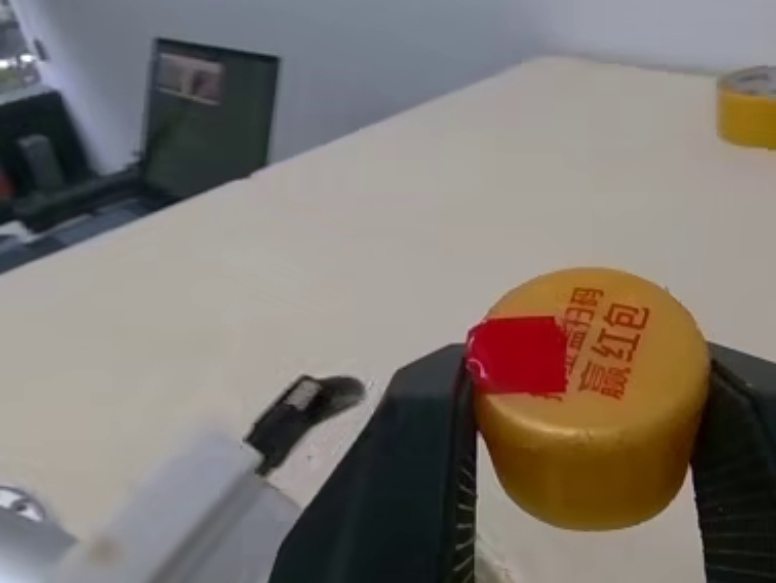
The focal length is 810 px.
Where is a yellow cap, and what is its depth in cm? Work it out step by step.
Position in the image: (598, 364)
Opposite edges: (589, 267), (589, 530)
Size in pixels = 530 − 267 = 263 px
Real size ≈ 3.2 cm
Depth = focal length × real size ÷ size in pixels = 810 × 3.2 ÷ 263 = 9.9 cm
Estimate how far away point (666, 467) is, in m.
0.090
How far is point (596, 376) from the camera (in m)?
0.089
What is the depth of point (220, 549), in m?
0.146
